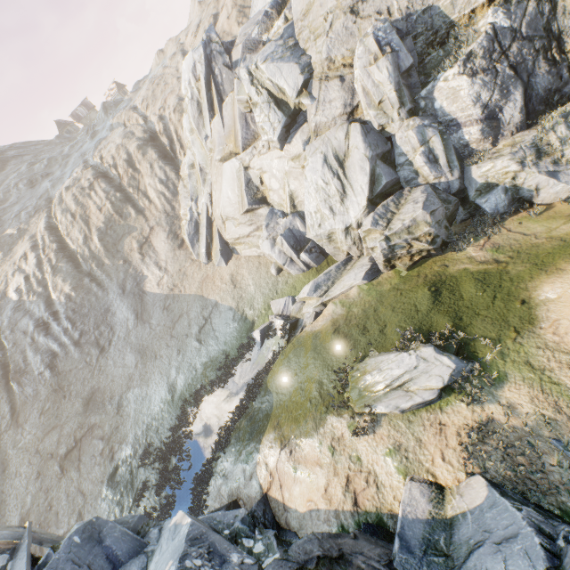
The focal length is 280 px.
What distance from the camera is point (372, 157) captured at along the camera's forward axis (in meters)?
13.5

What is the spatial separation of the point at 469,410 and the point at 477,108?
11.5m

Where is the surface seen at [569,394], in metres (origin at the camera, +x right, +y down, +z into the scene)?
(6.76, 2.61, 6.77)

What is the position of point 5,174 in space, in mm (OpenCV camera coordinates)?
(-60067, -23854, 61312)

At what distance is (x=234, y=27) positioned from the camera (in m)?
30.2

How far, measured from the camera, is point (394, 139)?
13.6 metres

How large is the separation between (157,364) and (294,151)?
18410 mm

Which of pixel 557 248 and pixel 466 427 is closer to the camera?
pixel 466 427

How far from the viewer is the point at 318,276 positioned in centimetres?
1645

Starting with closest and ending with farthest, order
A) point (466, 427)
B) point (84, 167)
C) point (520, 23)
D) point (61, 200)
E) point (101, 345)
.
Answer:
point (466, 427)
point (520, 23)
point (101, 345)
point (61, 200)
point (84, 167)

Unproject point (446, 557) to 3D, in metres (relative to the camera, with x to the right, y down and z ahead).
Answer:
(3.13, 5.29, 5.52)

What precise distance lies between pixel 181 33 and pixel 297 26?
49032 mm

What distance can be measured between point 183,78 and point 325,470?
30380mm

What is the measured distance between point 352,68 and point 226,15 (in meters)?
28.0

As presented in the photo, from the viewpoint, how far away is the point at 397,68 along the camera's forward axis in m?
12.2

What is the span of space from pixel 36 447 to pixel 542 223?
1328 inches

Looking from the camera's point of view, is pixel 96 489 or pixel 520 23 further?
pixel 96 489

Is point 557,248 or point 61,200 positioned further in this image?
point 61,200

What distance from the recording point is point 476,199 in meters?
11.6

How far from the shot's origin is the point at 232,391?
55.1 feet

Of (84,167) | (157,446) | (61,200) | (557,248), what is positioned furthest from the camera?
(84,167)

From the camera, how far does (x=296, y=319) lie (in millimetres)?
16188

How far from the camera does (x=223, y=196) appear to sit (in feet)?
74.0
